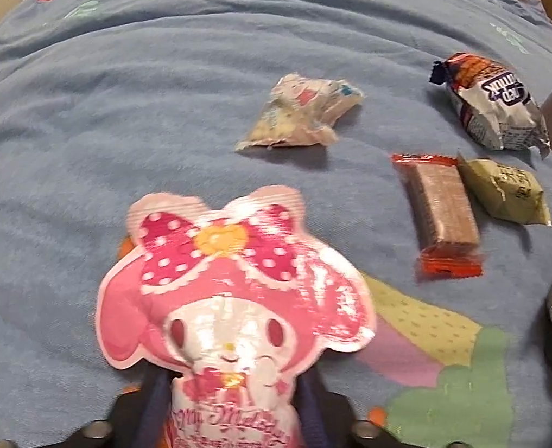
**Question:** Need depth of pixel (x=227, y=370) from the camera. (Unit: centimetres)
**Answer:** 8.8

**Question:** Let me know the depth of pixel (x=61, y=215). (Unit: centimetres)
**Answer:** 12.8

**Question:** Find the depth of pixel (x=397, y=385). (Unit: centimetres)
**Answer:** 10.2

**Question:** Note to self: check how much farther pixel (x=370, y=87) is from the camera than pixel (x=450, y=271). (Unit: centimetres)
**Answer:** 6.2

